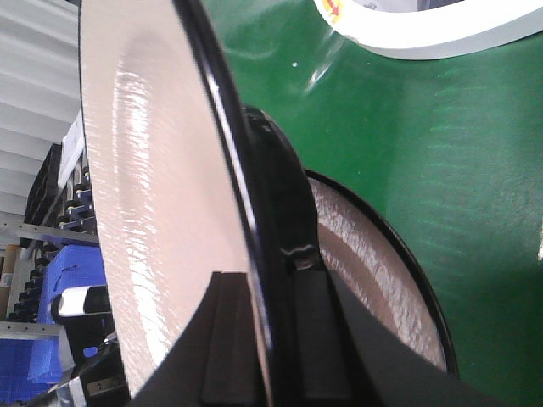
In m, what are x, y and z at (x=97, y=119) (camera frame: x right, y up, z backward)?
(-0.094, 0.039, -0.229)

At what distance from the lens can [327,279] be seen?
4.06 inches

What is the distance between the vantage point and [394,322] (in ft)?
0.610

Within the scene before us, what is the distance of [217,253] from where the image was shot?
172 millimetres

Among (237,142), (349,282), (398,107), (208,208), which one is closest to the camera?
(237,142)

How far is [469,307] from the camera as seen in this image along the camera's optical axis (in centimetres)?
35.9

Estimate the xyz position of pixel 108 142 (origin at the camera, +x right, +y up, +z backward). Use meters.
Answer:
(-0.089, 0.027, -0.230)

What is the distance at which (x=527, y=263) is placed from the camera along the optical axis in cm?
33.3

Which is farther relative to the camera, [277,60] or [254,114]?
[277,60]

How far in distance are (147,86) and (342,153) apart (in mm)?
372

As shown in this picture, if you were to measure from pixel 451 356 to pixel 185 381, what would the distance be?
0.134 m

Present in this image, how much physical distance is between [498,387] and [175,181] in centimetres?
30.4

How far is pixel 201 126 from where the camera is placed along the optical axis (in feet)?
0.524

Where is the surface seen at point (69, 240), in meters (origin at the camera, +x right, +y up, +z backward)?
(-0.674, -0.168, -1.416)

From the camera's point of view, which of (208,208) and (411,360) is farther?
(208,208)

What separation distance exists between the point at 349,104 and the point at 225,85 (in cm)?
47.6

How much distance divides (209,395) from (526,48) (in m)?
0.420

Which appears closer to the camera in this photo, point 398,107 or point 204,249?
point 204,249

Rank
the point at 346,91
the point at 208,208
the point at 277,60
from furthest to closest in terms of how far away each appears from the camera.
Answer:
1. the point at 277,60
2. the point at 346,91
3. the point at 208,208

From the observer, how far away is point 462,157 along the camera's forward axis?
0.401 metres

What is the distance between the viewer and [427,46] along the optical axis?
0.431m

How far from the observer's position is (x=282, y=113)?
26.38 inches

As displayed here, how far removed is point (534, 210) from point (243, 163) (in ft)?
1.079
